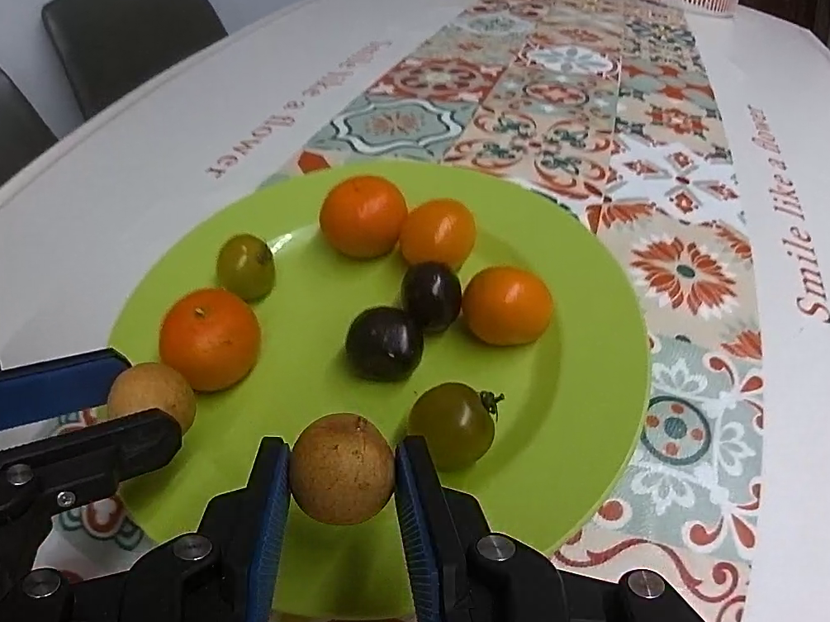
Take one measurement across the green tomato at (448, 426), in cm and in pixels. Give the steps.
Physical size ~ 2.8 cm
Edges: (408, 414), (493, 440)
Apparent size = sqrt((493 - 408)**2 + (440 - 414)**2) = 89 px
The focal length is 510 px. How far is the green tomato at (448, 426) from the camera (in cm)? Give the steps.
Depth = focal length * physical size / apparent size = 510 * 2.8 / 89 = 16.0 cm
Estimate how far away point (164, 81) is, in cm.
51.7
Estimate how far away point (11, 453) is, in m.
0.102
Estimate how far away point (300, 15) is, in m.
0.627
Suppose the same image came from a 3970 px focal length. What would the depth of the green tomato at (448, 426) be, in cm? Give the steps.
Depth = focal length * physical size / apparent size = 3970 * 2.8 / 89 = 124.9 cm
